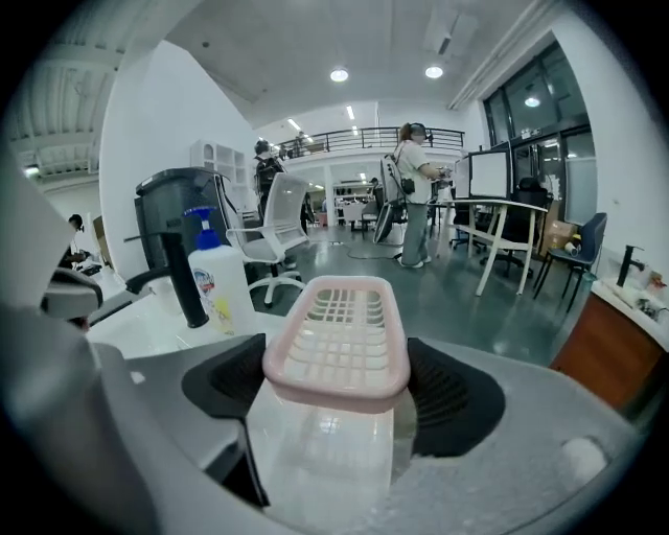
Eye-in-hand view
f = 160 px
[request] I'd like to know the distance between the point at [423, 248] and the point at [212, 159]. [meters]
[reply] They're about 3.077 m apart.
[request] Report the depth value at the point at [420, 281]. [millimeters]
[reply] Close to 1328 mm.
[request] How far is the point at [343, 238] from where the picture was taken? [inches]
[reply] Roughly 130.0 in from the viewpoint.
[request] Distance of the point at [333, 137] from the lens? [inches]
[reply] It's about 192.8 in away.
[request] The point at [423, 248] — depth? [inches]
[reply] About 64.6 in.
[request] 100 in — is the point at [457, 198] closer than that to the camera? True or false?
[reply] True.
